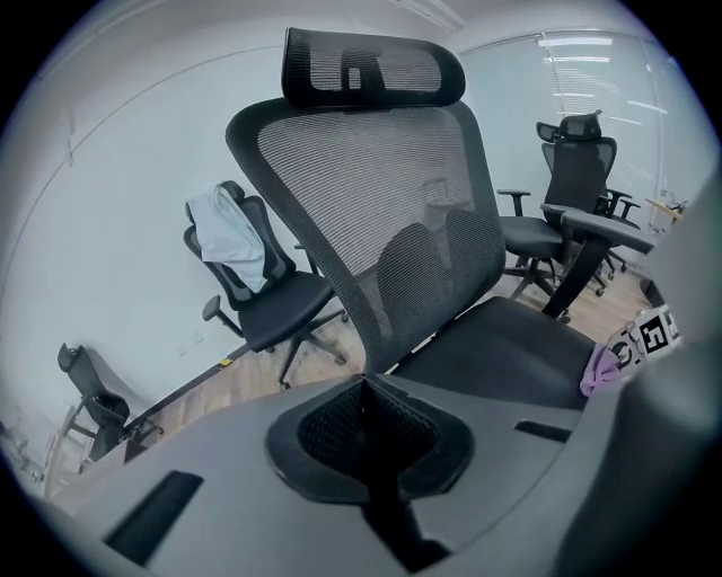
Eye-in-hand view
Q1. Is the camera more than 16 centimetres away from the spot at <486, 178>? (Y/N)
A1. Y.

Q2. What distance separates the spot at <493, 284> from the camera?
A2. 41.7 centimetres.

Q3. What's the additional depth of the spot at <219, 366> compared with the spot at <279, 152>?
A3. 94.5 centimetres.

